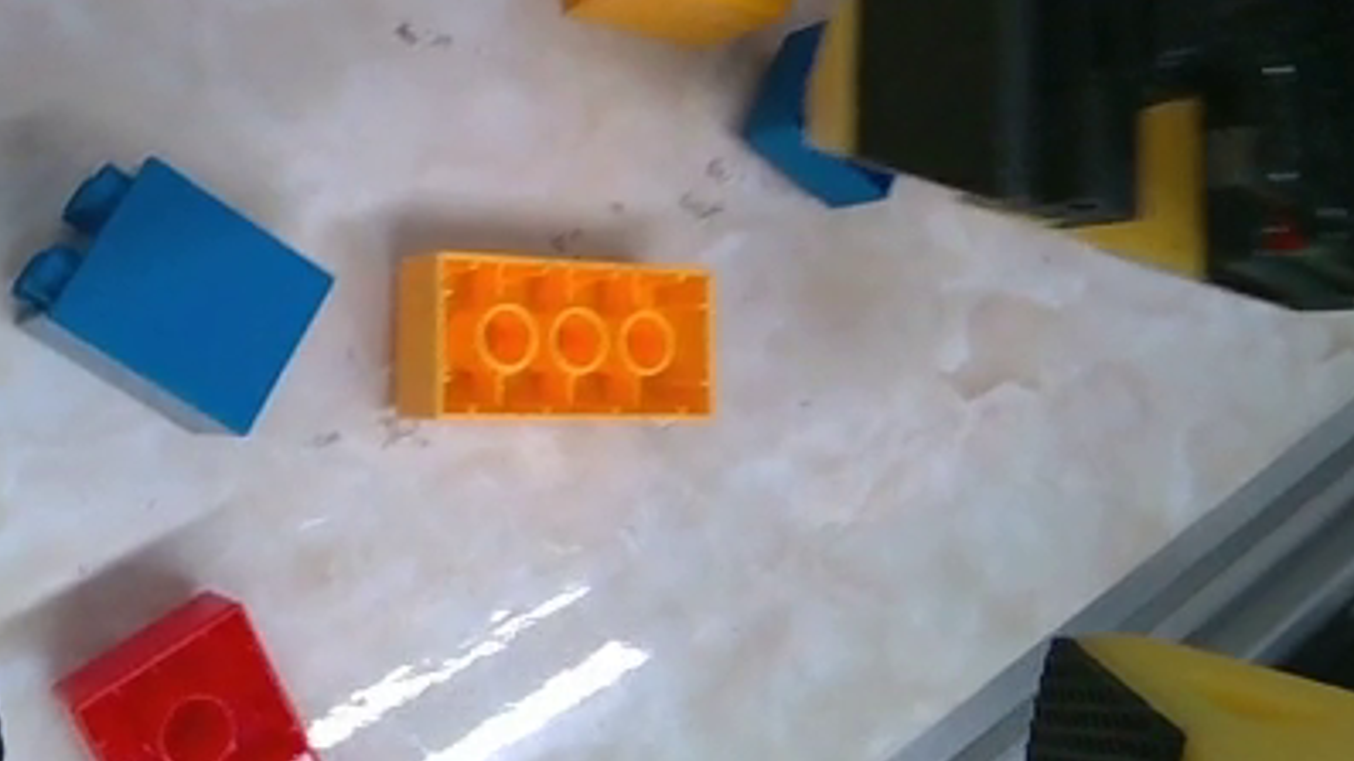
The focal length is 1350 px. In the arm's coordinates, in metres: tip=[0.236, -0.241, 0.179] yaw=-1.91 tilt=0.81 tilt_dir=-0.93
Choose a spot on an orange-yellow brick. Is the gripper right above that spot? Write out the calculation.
Orange-yellow brick: at (543, 339)
Spot straight below the gripper: (36, 554)
Gap right in the picture: about 0.090 m
Gap up in the picture: about 0.040 m
Picture right, in the arm's axes = (cos(yaw), sin(yaw)) = (cos(-1.91), sin(-1.91)) = (-0.333, -0.943)
Picture up, in the arm's axes = (-sin(yaw), cos(yaw)) = (0.943, -0.333)
Move = gap right * picture right + gap up * picture up = 0.090 * (-0.333, -0.943) + 0.040 * (0.943, -0.333) = (0.008, -0.098) m
Goal = tip + move = (0.236, -0.241) + (0.008, -0.098) = (0.244, -0.339) m
Distance to move = sqrt(0.008^2 + (-0.098)^2) = 0.098 m
Lined up (within 0.02 m)? 0.098 >= 0.02, so no
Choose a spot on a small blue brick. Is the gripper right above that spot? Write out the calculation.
Small blue brick: at (779, 100)
Spot straight below the gripper: (36, 554)
Gap right in the picture: about 0.158 m
Gap up in the picture: about 0.099 m
Picture right, in the arm's axes = (cos(yaw), sin(yaw)) = (cos(-1.91), sin(-1.91)) = (-0.333, -0.943)
Picture up, in the arm's axes = (-sin(yaw), cos(yaw)) = (0.943, -0.333)
Move = gap right * picture right + gap up * picture up = 0.158 * (-0.333, -0.943) + 0.099 * (0.943, -0.333) = (0.041, -0.182) m
Goal = tip + move = (0.236, -0.241) + (0.041, -0.182) = (0.277, -0.423) m
Distance to move = sqrt(0.041^2 + (-0.182)^2) = 0.187 m
Lined up (within 0.02 m)? 0.187 >= 0.02, so no
